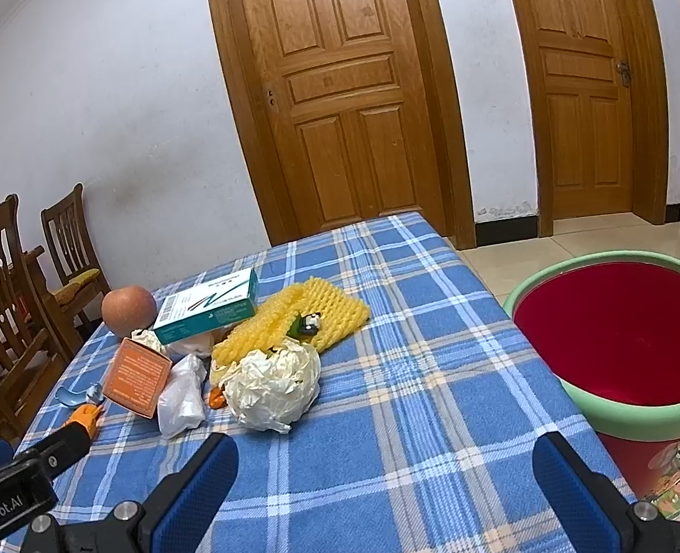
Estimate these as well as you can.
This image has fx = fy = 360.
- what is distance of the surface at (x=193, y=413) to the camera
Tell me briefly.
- 225mm from the camera.
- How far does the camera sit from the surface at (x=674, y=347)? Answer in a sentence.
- It's roughly 269mm from the lens.
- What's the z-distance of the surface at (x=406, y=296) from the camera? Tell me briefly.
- 317mm, roughly.
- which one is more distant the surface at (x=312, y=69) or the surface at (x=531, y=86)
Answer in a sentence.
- It would be the surface at (x=312, y=69).
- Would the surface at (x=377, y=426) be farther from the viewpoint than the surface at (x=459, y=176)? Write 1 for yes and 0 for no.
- 0
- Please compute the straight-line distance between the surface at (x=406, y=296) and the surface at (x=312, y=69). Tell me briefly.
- About 1652mm apart.
